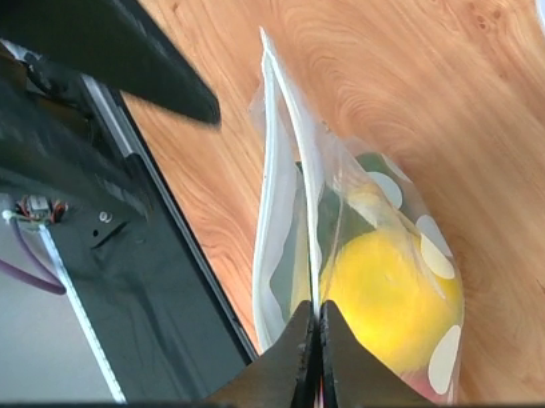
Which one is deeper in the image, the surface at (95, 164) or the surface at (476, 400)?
surface at (476, 400)
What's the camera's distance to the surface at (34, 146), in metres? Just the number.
0.116
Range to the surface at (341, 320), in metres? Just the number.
0.125
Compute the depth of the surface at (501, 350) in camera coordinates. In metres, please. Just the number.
0.311
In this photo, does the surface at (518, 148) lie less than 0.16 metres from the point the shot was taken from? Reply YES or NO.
NO
